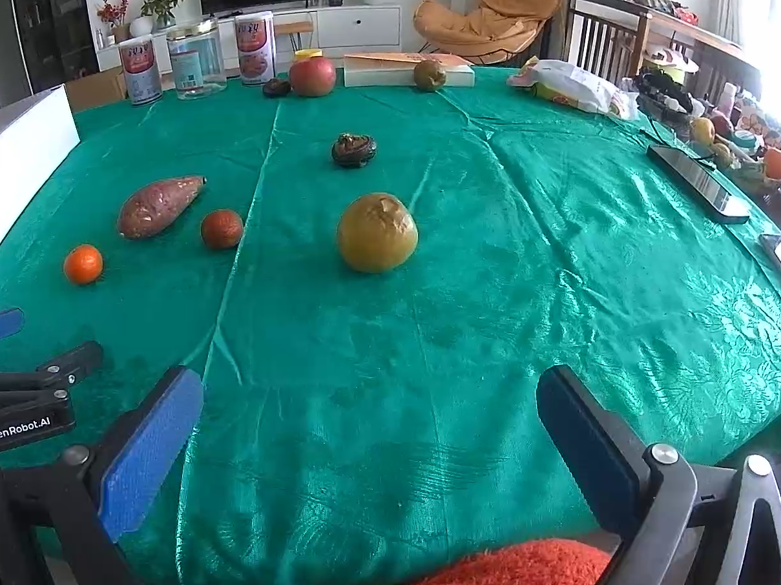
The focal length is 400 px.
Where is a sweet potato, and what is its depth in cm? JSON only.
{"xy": [151, 210], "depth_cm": 27.9}
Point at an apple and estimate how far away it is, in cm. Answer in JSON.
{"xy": [312, 76], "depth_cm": 50.9}
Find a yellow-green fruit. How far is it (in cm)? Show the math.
Position in the image: (377, 236)
Edge pixels: (339, 251), (410, 215)
Apparent span = √((410 - 339)² + (251 - 215)²) = 80 px
True span ≈ 4.9 cm
Distance = focal length · true span / apparent span = 400 · 4.9 / 80 = 24.5 cm
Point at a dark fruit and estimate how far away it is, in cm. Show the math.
Position in the image: (352, 152)
Edge pixels: (332, 149), (374, 154)
Apparent span = √((374 - 332)² + (154 - 149)²) = 42 px
True span ≈ 4.0 cm
Distance = focal length · true span / apparent span = 400 · 4.0 / 42 = 38.1 cm
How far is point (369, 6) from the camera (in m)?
2.46
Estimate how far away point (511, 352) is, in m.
0.21
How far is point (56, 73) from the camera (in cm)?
233.0
